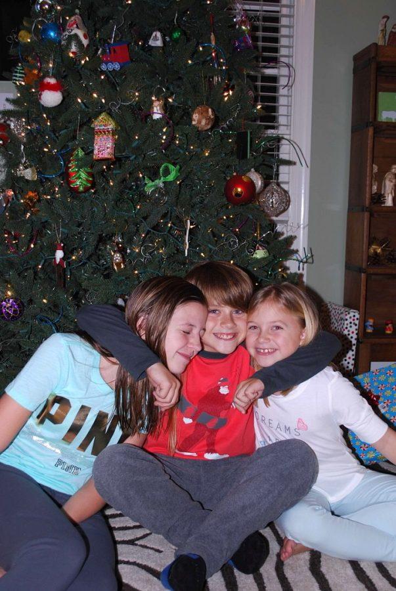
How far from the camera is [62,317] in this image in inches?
82.4

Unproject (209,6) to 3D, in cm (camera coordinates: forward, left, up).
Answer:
(228, -5, 132)

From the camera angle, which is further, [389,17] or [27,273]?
[389,17]

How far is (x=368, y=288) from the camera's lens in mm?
3422

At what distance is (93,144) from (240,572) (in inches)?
64.3

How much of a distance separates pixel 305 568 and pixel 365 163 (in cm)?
243

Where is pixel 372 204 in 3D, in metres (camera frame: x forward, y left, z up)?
(3.16, -1.11, 0.58)

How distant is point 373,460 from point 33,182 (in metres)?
1.88

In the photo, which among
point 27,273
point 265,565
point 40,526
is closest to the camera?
point 40,526

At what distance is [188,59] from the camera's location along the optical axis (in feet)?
7.25

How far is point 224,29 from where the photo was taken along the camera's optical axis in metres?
2.30

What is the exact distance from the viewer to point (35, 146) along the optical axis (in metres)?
2.15

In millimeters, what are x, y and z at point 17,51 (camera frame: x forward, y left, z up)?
(2252, 818, 1104)

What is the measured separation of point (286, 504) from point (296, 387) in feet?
1.11

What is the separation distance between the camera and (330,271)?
3.48 m

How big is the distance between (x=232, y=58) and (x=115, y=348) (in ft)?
5.61

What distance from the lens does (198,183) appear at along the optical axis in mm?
2248

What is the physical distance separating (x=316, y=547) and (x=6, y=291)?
1492 mm

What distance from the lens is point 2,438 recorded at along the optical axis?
4.17 feet

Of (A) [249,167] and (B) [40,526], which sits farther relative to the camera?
(A) [249,167]

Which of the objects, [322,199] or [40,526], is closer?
[40,526]

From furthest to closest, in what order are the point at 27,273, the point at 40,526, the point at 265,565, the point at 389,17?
the point at 389,17, the point at 27,273, the point at 265,565, the point at 40,526

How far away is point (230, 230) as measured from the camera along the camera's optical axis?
226 centimetres
